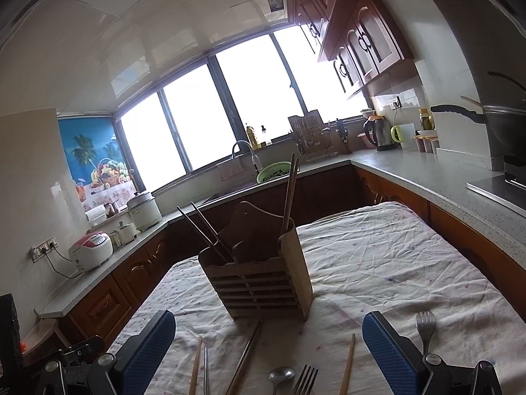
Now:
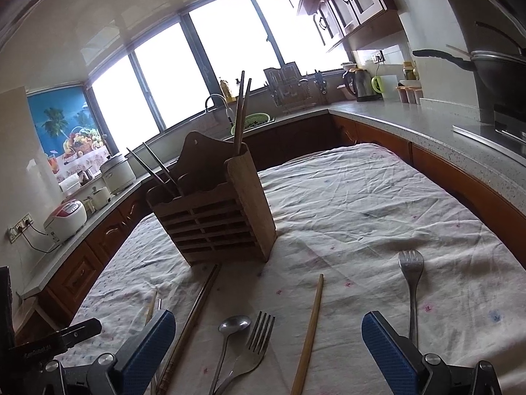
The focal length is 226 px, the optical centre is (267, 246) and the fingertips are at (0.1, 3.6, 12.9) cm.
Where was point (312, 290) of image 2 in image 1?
[346, 346]
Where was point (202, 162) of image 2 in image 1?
[250, 231]
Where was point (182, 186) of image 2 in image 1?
[236, 255]
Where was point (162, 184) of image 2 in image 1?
[211, 246]
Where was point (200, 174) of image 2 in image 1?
[251, 243]
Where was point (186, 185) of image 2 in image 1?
[240, 253]
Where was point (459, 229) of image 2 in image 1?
[467, 290]
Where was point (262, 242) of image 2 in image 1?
[303, 306]
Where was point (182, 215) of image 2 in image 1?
[233, 279]
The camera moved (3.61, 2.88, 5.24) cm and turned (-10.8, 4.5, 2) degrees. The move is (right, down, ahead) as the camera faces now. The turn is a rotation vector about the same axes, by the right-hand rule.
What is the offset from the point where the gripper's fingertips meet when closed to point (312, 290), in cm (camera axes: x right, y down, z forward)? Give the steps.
Same point in image 1: (346, 346)
Lens distortion: too large to triangulate
Estimated depth ≈ 23.2 cm
Right of the camera ≈ 4.8 cm
Down from the camera ≈ 4.6 cm
From the fingertips = (right, down, depth) - fingertips = (4.8, 4.6, 23.2) - (0.1, 3.6, 12.9) = (4.7, 1.0, 10.3) cm
Between the fingers? no
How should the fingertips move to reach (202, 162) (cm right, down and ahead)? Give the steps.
Same point in image 1: (250, 231)
Lens distortion: too large to triangulate
Estimated depth ≈ 29.4 cm
Right of the camera ≈ -9.1 cm
Down from the camera ≈ -11.8 cm
From the fingertips = (right, down, depth) - fingertips = (-9.1, -11.8, 29.4) - (0.1, 3.6, 12.9) = (-9.2, -15.4, 16.5) cm
Between the fingers? no
